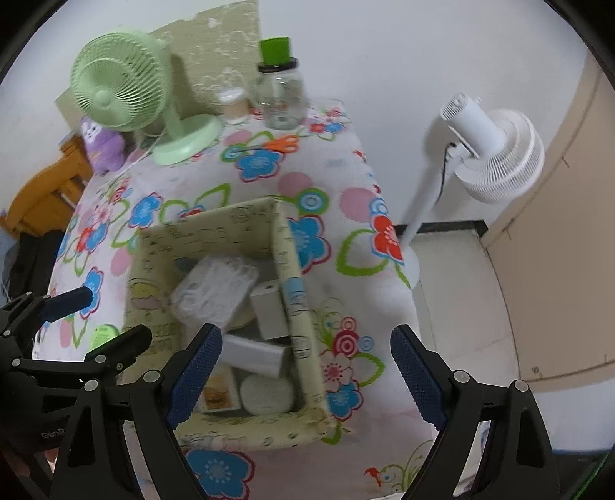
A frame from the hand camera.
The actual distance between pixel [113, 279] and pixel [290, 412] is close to 33.4 centimetres.
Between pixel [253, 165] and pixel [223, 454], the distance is 41.4 centimetres.
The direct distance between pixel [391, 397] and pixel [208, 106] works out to 66.6 centimetres.
